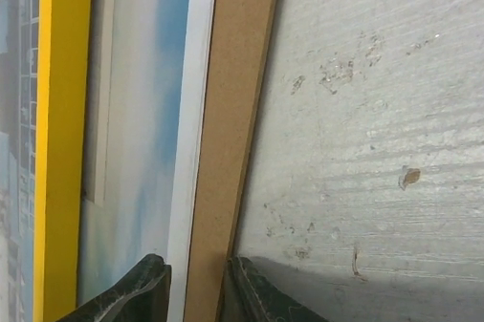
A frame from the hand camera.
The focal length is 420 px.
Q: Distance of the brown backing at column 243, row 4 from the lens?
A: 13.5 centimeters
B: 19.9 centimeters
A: A
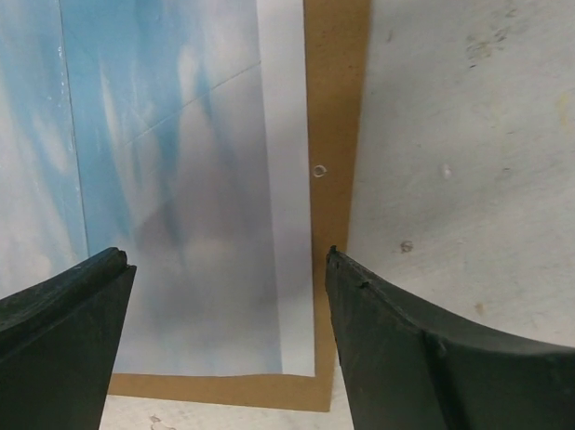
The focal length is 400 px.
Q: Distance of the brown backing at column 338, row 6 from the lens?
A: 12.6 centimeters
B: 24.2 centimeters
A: A
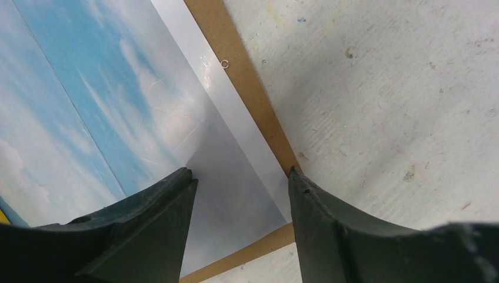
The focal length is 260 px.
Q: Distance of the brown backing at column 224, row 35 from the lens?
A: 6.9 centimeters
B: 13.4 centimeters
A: B
